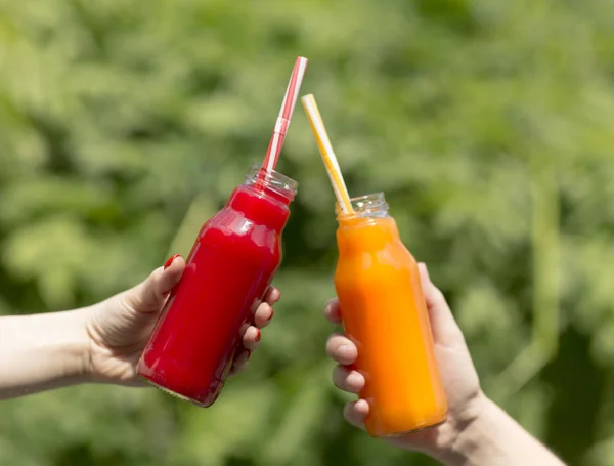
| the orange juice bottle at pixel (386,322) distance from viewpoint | 78.8 cm. |
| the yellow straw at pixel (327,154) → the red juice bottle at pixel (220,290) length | 12.2 cm. |
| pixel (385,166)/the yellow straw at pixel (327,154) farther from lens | Pixel (385,166). |
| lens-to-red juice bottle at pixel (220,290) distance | 76.8 cm. |
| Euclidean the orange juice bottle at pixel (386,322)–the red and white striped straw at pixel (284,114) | 16.0 cm. |
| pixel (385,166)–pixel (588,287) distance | 24.1 cm. |
